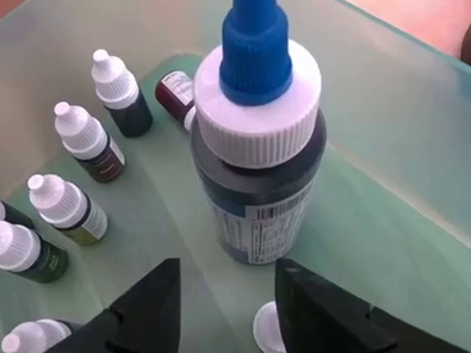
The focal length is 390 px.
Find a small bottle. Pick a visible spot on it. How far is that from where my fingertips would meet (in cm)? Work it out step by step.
Where the fingertips would meet: at (233, 274), depth: about 10.9 cm
Small bottle: at (118, 91), depth: about 16.6 cm
Forward = object depth - fingertip depth = 16.6 - 10.9 = 5.7 cm
Right of the fingertips: about -4.3 cm
Down from the fingertips: about -6.9 cm
Total distance = sqrt(forward^2 + right^2 + down^2) = sqrt(5.7^2 + (-4.3)^2 + (-6.9)^2) = 9.9 cm
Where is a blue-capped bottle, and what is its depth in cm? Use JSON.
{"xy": [258, 140], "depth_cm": 7.9}
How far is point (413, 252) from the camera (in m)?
0.155
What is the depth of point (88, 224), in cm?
16.3
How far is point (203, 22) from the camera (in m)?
0.218
